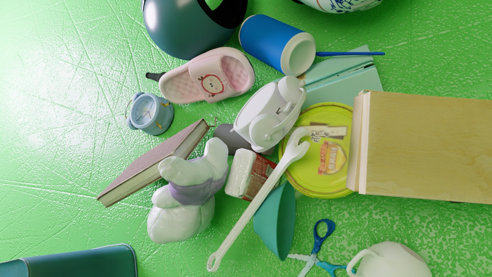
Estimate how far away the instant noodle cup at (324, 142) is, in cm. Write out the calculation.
Endpoints: (321, 102), (321, 198)
Actual size ~ 15.0 cm
Apparent size = 198 - 102 = 96 px
Focal length ~ 350 px
Distance = focal length * actual size / apparent size = 350 * 15.0 / 96 = 54.7 cm
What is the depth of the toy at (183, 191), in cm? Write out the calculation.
Endpoints: (208, 140), (187, 239)
Actual size ~ 16.8 cm
Apparent size = sqrt((208 - 187)**2 + (239 - 140)**2) = 101 px
Distance = focal length * actual size / apparent size = 350 * 16.8 / 101 = 58.2 cm
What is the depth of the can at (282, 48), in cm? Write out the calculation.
Endpoints: (239, 29), (313, 61)
Actual size ~ 14.6 cm
Apparent size = sqrt((313 - 239)**2 + (61 - 29)**2) = 81 px
Distance = focal length * actual size / apparent size = 350 * 14.6 / 81 = 63.1 cm
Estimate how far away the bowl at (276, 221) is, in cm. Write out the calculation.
Endpoints: (286, 181), (281, 260)
Actual size ~ 12.3 cm
Apparent size = sqrt((286 - 281)**2 + (260 - 181)**2) = 79 px
Distance = focal length * actual size / apparent size = 350 * 12.3 / 79 = 54.5 cm
